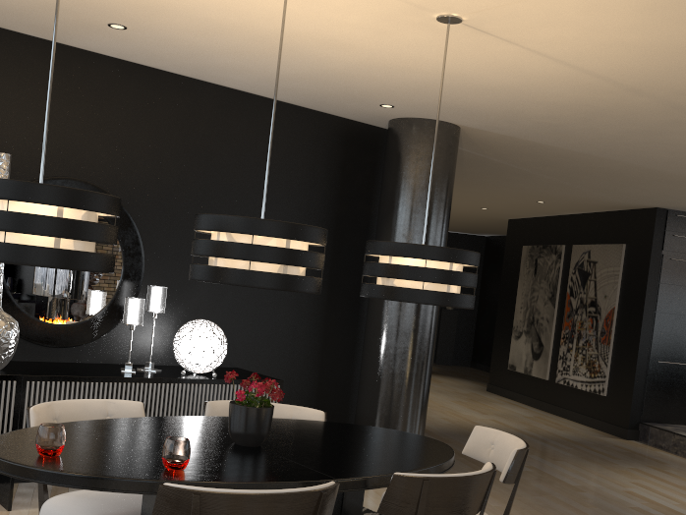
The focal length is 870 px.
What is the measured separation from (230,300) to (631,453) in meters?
5.15

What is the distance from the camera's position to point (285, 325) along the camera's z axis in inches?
258

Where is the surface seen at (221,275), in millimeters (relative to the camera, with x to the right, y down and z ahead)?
(-458, 69, 3270)

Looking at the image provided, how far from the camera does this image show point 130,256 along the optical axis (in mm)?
5722

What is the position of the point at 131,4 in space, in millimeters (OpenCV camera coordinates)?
(-1060, -1261, 4447)

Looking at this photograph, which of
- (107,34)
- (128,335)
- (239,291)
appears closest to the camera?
(107,34)

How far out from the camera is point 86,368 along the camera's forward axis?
5.34 m

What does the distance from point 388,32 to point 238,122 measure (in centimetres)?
203

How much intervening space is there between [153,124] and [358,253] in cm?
197

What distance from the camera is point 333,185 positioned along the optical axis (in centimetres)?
677

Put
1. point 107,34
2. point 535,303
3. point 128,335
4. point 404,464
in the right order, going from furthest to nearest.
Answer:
point 535,303 → point 128,335 → point 107,34 → point 404,464

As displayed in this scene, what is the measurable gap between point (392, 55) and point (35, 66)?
7.14 ft

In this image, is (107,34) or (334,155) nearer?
(107,34)

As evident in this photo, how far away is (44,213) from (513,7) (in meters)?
2.21

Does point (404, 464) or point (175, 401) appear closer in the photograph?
point (404, 464)

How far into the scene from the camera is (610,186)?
29.2 feet

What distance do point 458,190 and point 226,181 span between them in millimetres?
5031

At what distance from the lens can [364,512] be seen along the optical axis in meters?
5.47

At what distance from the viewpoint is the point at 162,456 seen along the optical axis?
293 centimetres

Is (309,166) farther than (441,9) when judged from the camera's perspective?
Yes

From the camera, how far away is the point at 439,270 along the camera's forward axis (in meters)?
3.81

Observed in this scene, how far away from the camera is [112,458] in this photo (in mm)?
3001

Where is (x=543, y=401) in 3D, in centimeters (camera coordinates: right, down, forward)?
(279, 201, 1199)
